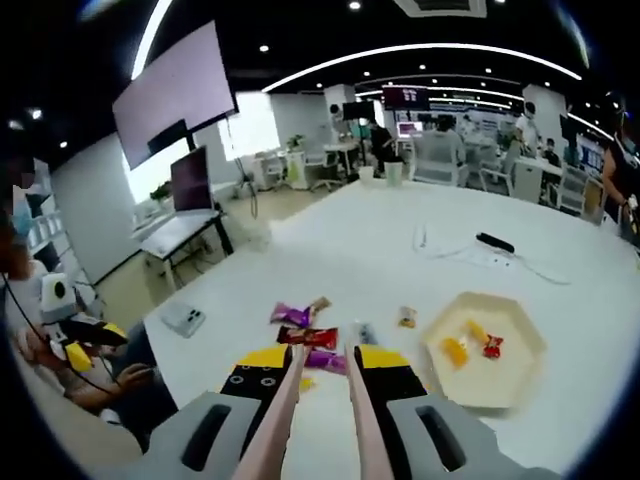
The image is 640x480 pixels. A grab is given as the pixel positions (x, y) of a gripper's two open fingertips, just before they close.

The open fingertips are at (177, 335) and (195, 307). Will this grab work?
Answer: Yes

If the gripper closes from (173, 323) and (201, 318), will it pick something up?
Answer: No

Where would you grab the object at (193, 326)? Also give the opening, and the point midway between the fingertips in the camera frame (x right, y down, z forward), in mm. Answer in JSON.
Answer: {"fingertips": [[168, 330], [190, 304]], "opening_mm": 90, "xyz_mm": [-334, 161, 390]}

